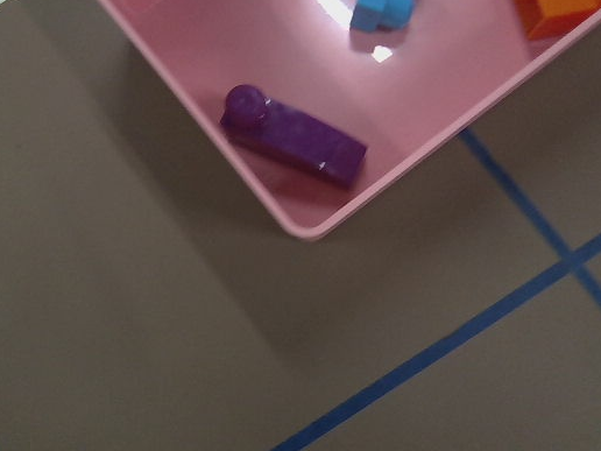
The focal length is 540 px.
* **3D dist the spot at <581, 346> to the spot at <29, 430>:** 37.0 centimetres.
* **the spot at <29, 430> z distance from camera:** 36.2 centimetres.
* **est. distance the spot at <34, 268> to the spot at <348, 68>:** 27.0 centimetres.
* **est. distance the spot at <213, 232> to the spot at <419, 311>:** 15.1 centimetres.
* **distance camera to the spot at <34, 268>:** 38.0 centimetres.
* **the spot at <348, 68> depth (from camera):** 39.7 centimetres.
